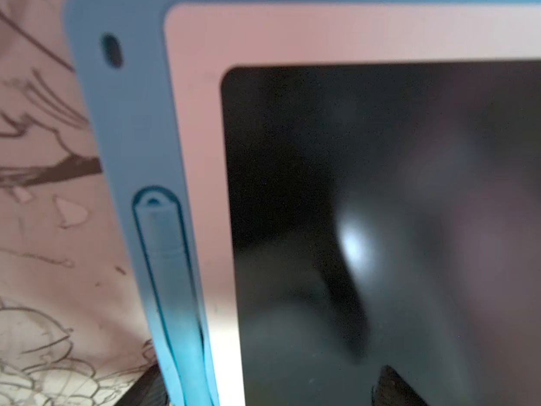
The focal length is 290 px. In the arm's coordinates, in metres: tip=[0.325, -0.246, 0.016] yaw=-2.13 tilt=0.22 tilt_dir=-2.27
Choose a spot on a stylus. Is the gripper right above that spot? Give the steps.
Stylus: pixel (156, 206)
Going straight down, the gripper lands at: (273, 380)
Gap right in the image ≈ -0.025 m
Gap up in the image ≈ 0.062 m
Image right, in the arm's axes = (cos(yaw), sin(yaw)) = (cos(-2.13), sin(-2.13)) = (-0.531, -0.848)
Image up, in the arm's axes = (-sin(yaw), cos(yaw)) = (0.848, -0.531)
Move = gap right × image right + gap up × image up = -0.025 × (-0.531, -0.848) + 0.062 × (0.848, -0.531) = (0.066, -0.012) m
Target = tip + move = (0.325, -0.246) + (0.066, -0.012) = (0.391, -0.258) m
Length of the move = √(0.066² + (-0.012)²) = 0.067 m
Lined up (within 0.02 m)? 0.067 ≥ 0.02, so no
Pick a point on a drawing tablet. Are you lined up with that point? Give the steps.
Drawing tablet: pixel (404, 176)
Going straight down, the gripper lands at: (273, 380)
Gap right in the image ≈ 0.030 m
Gap up in the image ≈ 0.066 m
Image right, in the arm's axes = (cos(yaw), sin(yaw)) = (cos(-2.13), sin(-2.13)) = (-0.531, -0.848)
Image up, in the arm's axes = (-sin(yaw), cos(yaw)) = (0.848, -0.531)
Move = gap right × image right + gap up × image up = 0.030 × (-0.531, -0.848) + 0.066 × (0.848, -0.531) = (0.040, -0.060) m
Target = tip + move = (0.325, -0.246) + (0.040, -0.060) = (0.365, -0.306) m
Length of the move = √(0.040² + (-0.060)²) = 0.072 m
Lined up (within 0.02 m)? 0.072 ≥ 0.02, so no
